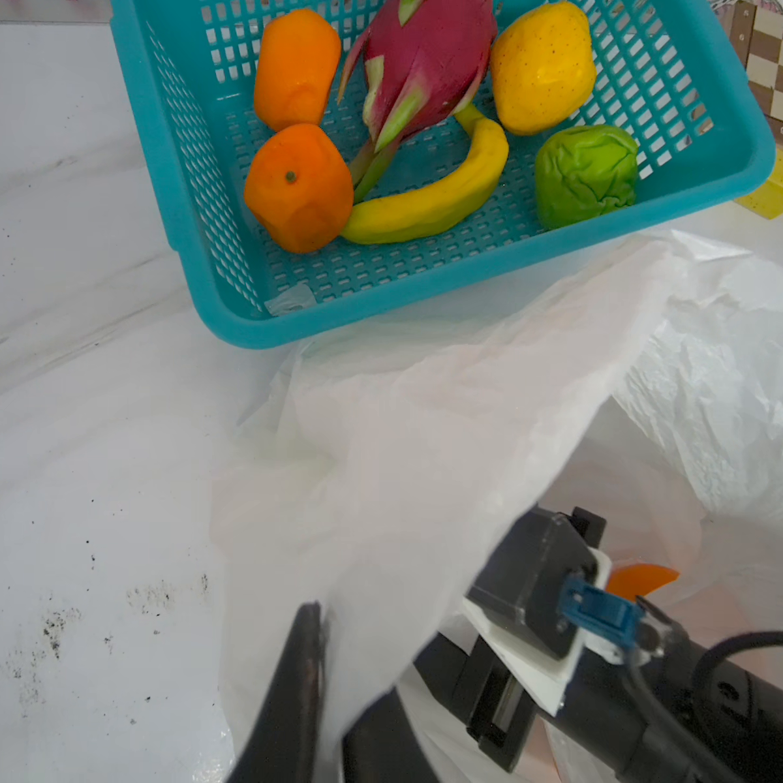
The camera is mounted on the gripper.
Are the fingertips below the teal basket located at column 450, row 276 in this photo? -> yes
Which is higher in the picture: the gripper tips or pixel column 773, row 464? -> pixel column 773, row 464
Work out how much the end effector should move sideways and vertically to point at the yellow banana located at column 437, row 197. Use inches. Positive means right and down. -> (+3.2, -2.2)
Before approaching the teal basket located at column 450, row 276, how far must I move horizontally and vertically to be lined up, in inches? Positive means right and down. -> (+2.6, -1.2)
